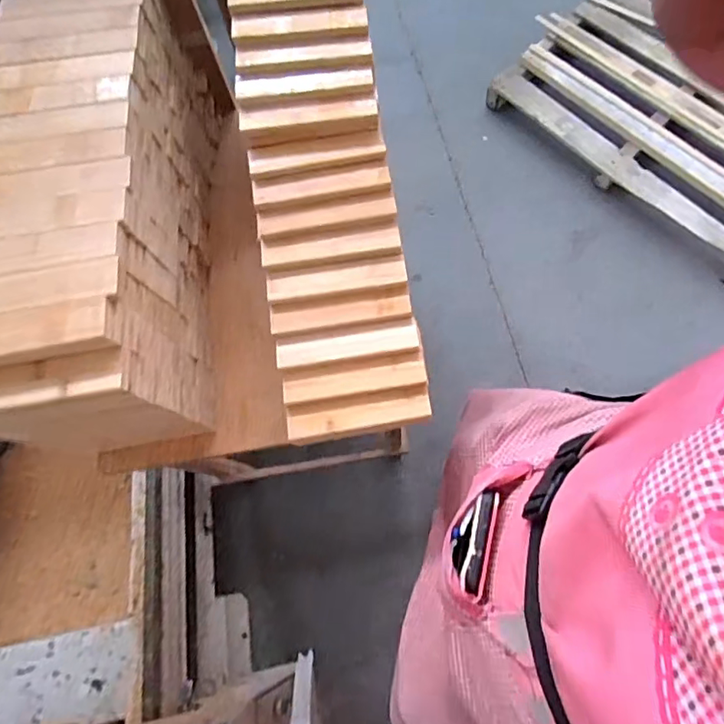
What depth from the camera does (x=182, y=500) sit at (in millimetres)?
1160

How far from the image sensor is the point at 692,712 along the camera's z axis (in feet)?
0.710

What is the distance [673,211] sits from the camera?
1415mm

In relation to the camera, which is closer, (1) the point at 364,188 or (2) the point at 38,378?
(2) the point at 38,378

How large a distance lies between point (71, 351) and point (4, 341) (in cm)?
5.6

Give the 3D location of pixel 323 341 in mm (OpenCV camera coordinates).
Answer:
(-46, -36, 683)

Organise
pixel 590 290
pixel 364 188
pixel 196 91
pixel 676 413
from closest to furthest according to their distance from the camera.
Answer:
pixel 676 413, pixel 364 188, pixel 196 91, pixel 590 290

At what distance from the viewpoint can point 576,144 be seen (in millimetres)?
1495

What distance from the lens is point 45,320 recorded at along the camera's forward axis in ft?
1.693

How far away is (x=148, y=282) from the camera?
0.599m

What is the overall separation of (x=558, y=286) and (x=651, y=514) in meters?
1.369

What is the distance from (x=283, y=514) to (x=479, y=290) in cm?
78.6

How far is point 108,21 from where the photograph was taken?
602 mm

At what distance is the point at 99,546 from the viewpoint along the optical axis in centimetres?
139.8

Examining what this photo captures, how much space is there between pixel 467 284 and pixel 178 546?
0.947 meters

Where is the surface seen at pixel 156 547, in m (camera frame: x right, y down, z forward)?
(-0.387, 0.333, 1.136)

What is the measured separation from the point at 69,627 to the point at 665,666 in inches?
56.10

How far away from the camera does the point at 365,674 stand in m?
1.328

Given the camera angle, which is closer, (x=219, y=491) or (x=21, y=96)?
(x=21, y=96)

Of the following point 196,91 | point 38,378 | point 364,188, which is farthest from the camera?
point 196,91

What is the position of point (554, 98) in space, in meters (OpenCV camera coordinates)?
(0.623, -0.859, 1.506)

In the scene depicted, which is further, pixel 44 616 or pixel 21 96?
pixel 44 616

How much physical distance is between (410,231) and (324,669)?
3.584 feet
